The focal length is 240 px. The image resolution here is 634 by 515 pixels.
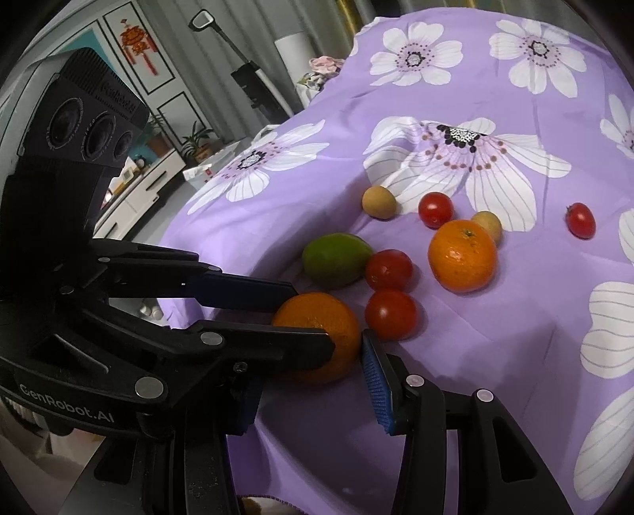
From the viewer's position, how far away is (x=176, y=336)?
0.201ft

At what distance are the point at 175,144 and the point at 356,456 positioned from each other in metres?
2.46

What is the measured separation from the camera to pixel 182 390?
4.8cm

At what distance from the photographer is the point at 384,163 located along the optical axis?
19.7 centimetres

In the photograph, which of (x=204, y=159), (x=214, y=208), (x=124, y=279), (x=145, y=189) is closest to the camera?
(x=124, y=279)

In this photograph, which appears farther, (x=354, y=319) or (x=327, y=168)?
(x=327, y=168)

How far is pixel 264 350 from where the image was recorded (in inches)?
3.01

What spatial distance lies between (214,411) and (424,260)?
14.7 centimetres

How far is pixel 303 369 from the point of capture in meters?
0.09

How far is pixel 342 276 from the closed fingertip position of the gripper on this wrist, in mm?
41

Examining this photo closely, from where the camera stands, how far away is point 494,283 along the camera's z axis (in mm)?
123

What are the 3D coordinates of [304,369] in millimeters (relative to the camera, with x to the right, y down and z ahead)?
(-4, 38, 91)

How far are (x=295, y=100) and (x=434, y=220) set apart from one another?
1447mm

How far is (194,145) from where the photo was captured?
183.3cm

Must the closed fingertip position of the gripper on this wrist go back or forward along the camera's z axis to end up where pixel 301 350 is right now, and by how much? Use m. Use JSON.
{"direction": "back", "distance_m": 0.043}

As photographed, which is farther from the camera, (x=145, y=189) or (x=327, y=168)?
(x=145, y=189)

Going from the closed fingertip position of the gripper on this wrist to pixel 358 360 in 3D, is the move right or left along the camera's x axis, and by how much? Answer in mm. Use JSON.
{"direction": "right", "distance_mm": 22}

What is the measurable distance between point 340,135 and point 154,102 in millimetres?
2284

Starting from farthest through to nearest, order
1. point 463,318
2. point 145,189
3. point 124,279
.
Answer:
point 145,189 → point 463,318 → point 124,279

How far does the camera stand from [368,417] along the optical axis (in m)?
0.10

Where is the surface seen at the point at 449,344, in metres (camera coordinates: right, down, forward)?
(0.072, 0.039, 0.114)

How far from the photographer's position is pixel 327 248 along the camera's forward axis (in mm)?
148

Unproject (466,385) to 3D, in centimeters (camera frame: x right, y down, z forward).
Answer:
(7.6, 5.7, 9.7)

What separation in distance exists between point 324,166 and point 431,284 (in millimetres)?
196

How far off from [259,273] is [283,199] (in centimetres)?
12.0

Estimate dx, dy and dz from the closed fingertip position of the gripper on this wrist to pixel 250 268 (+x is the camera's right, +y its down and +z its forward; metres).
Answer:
(-0.047, -0.039, 0.037)

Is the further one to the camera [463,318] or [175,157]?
[175,157]
